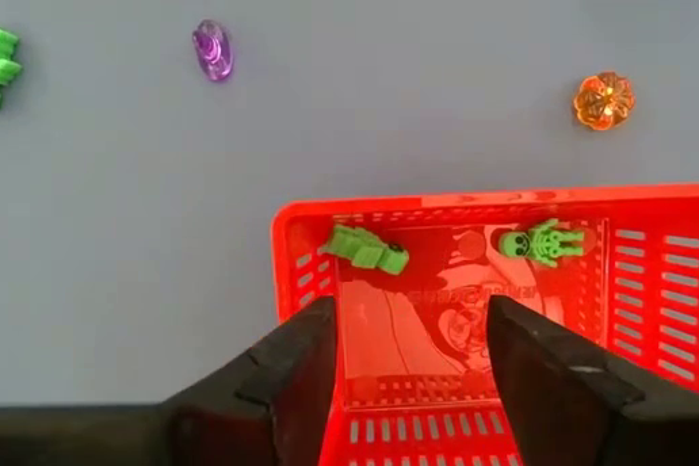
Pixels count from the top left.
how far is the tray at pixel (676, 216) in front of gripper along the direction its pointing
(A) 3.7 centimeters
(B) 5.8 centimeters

B

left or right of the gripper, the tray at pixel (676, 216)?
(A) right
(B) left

A

